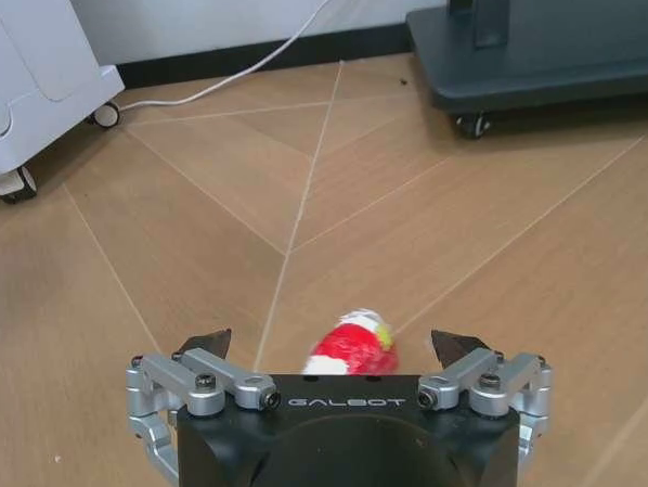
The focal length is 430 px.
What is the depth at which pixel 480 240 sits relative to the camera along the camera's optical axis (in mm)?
390

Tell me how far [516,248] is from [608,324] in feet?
0.314

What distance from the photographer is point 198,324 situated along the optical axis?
358mm

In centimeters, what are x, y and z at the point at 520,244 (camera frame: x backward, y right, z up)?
(-37.8, 17.3, -0.1)

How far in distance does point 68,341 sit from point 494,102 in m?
0.478

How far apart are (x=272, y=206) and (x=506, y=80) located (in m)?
0.288

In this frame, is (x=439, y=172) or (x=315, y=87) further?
(x=315, y=87)

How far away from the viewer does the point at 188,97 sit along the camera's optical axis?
2.856 ft

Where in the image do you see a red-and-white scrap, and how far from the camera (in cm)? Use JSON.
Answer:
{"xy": [352, 349], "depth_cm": 25.5}

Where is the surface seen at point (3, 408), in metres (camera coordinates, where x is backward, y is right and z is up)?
(-0.315, -0.245, -0.126)

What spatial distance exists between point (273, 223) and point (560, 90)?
33.2cm

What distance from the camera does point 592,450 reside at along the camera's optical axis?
0.241 meters

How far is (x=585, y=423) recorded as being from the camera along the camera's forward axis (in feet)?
0.827

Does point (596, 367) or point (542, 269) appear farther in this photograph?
point (542, 269)

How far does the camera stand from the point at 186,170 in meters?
0.595

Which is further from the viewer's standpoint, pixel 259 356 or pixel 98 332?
pixel 98 332

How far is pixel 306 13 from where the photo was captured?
85.0 cm

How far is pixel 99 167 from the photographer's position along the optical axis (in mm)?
652
